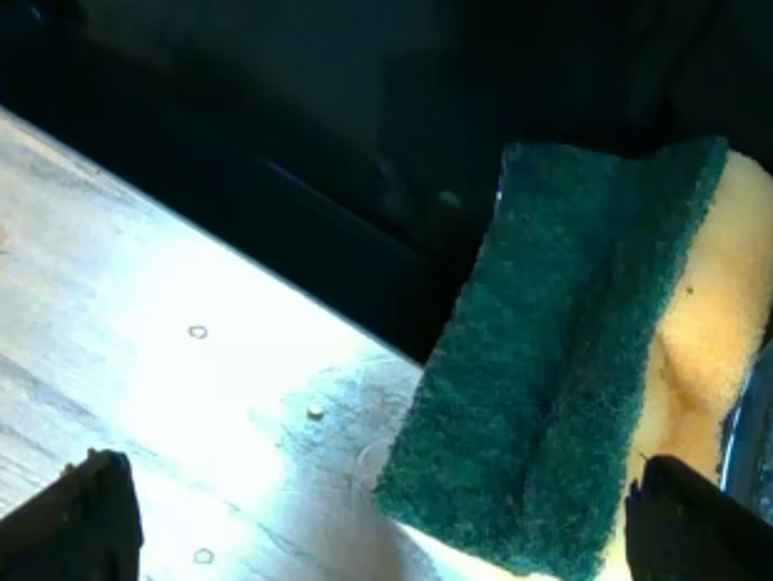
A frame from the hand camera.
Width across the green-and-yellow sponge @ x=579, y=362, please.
approximately 5.4 centimeters
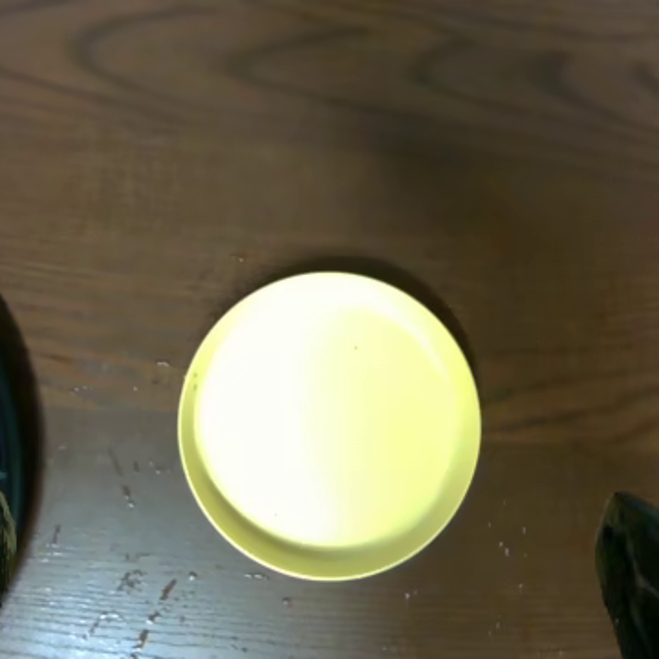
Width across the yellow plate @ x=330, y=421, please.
approximately 18.7 centimeters
